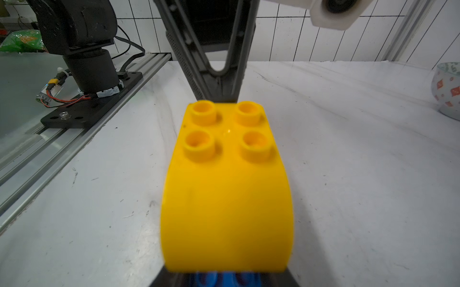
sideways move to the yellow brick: Right by 7 mm.
